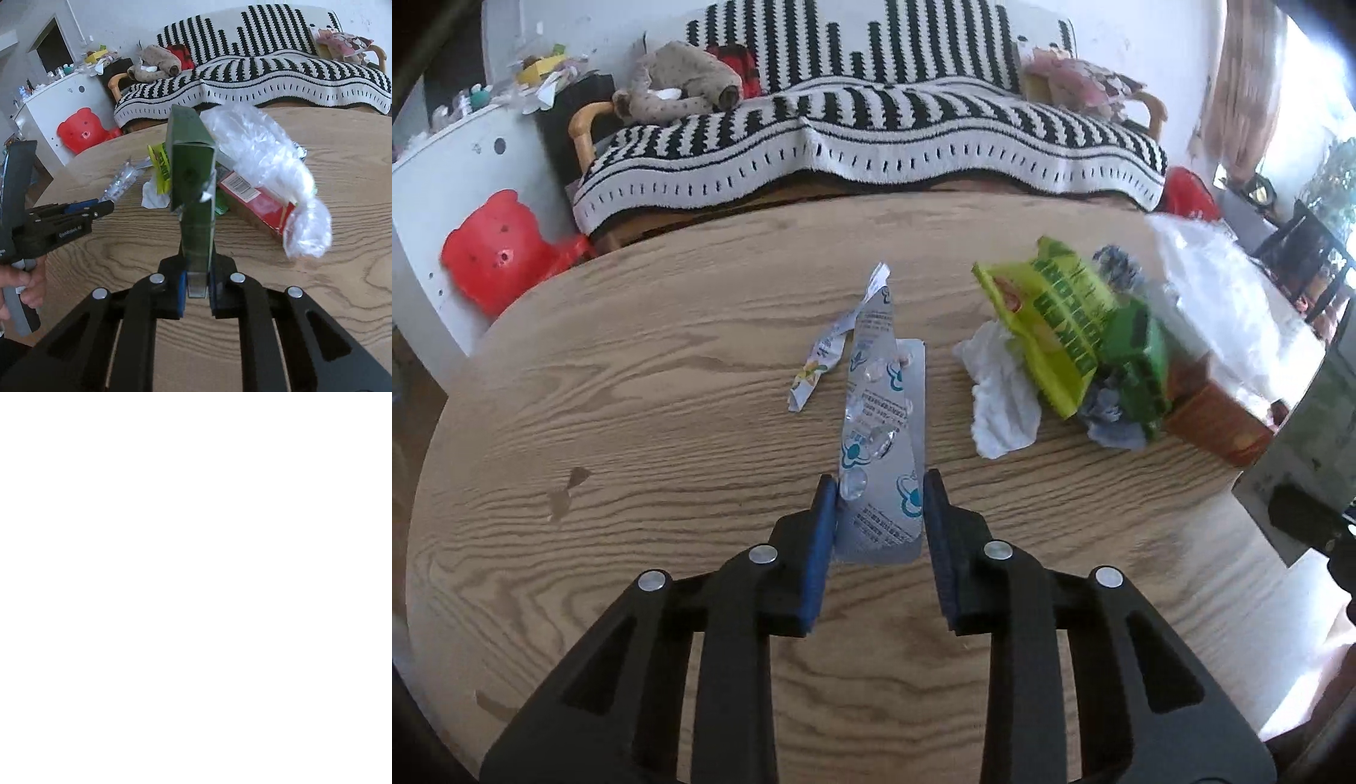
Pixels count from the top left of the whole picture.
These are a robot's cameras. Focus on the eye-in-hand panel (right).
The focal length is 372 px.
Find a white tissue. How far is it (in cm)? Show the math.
Position in the image: (1001, 399)
Edges: (985, 322), (1013, 451)
Span in pixels = sqrt((1013 - 985)^2 + (451 - 322)^2) = 132 px
Actual span: about 6.3 cm
Distance = focal length * actual span / span in pixels = 372 * 6.3 / 132 = 17.8 cm
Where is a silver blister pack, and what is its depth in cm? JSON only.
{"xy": [881, 423], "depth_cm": 13.0}
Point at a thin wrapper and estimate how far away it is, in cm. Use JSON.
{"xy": [826, 356], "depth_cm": 20.5}
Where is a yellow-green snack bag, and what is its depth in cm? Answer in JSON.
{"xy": [1049, 314], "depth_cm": 14.7}
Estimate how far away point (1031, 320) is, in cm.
15.1
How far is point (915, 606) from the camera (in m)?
0.130
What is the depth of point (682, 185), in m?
0.660
